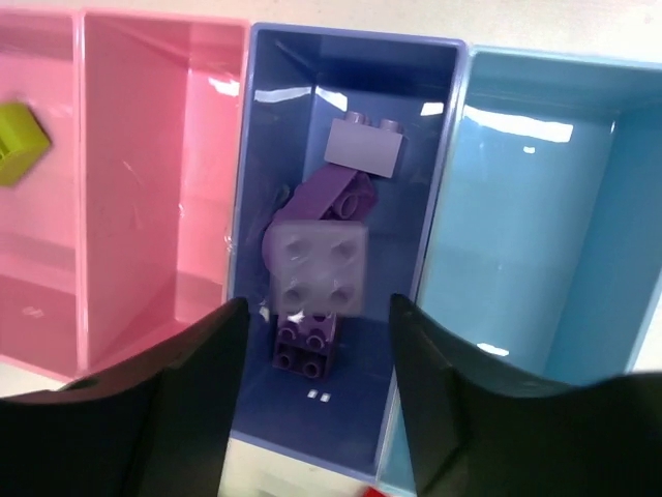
To blur out the small lime brick @ column 24, row 140 for privacy, which half of the image should I blur, right or left? -> left
Moving the small lime brick @ column 24, row 140 which way, left or right, would make it less off-centre in the picture? -> right
